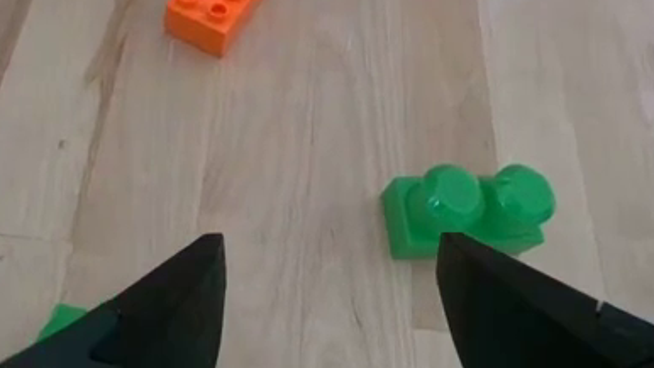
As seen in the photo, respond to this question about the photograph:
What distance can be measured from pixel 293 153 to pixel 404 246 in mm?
64

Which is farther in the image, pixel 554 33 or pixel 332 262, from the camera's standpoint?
pixel 554 33

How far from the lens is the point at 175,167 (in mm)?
232

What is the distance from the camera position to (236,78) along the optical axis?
258 mm

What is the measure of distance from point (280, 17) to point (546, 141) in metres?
0.150

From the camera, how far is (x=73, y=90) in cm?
23.4

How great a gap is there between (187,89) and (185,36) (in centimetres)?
2.7

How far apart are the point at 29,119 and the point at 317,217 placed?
0.131 m

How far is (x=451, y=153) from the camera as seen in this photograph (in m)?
0.271

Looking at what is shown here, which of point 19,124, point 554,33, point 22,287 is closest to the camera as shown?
point 22,287

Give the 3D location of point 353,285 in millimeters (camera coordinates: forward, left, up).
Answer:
(230, -10, -42)

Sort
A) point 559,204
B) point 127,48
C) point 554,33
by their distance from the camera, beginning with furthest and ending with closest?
point 554,33
point 559,204
point 127,48

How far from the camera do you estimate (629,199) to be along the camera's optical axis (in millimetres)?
287

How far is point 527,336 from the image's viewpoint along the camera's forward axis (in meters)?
0.078

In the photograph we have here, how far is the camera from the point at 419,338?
228 mm

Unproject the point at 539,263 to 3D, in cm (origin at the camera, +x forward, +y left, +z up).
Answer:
(25.8, -9.5, -3.6)

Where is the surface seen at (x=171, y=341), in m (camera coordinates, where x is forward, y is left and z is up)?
(0.070, 0.020, -0.020)

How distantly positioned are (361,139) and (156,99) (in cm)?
9.7

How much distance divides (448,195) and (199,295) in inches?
5.88

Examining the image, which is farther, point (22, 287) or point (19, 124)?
point (19, 124)

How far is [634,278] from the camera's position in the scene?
267 mm

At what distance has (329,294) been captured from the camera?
22.6 centimetres
